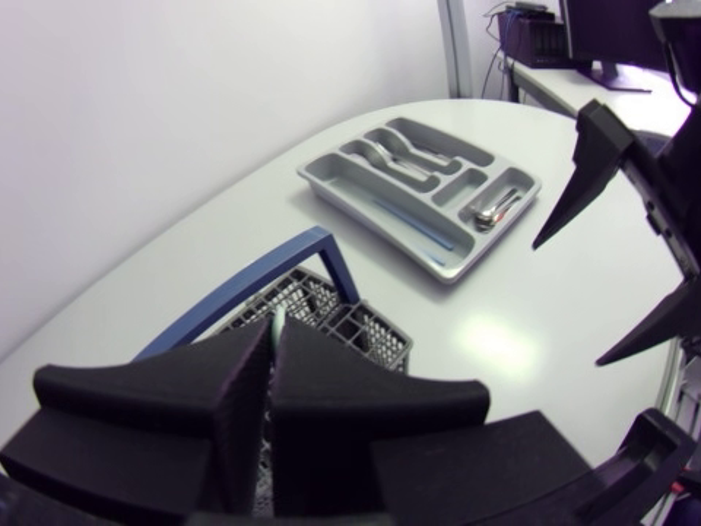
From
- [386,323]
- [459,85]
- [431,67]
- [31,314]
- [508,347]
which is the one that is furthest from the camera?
[431,67]

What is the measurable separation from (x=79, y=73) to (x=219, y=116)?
320 millimetres

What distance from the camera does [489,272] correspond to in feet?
1.422

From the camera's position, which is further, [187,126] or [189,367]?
[187,126]

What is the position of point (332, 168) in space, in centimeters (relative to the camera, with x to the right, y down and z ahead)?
(-3.3, -18.4, 63.1)

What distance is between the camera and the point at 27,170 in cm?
36.3

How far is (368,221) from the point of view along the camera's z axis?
482 millimetres

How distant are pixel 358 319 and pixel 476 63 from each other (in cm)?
134.0

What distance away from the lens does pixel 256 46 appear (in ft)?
1.948

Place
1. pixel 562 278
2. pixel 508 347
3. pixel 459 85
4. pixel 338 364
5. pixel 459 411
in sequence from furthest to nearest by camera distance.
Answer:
pixel 459 85, pixel 562 278, pixel 508 347, pixel 338 364, pixel 459 411

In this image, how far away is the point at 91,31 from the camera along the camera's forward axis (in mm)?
334

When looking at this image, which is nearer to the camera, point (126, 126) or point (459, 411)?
point (459, 411)

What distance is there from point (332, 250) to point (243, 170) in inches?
23.15

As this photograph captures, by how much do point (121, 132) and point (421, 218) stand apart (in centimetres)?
56.8

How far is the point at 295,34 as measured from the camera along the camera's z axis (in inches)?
25.38

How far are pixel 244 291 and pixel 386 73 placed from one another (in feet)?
3.161

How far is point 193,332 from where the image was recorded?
6.90 inches

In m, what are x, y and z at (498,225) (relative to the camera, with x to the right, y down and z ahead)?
(0.216, -0.049, 0.443)

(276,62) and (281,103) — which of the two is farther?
(281,103)

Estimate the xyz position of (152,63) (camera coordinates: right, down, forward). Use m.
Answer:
(-0.359, -0.377, 0.457)

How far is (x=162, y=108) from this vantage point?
0.521m

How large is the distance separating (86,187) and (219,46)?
0.401m

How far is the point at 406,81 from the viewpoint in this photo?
99.7 centimetres
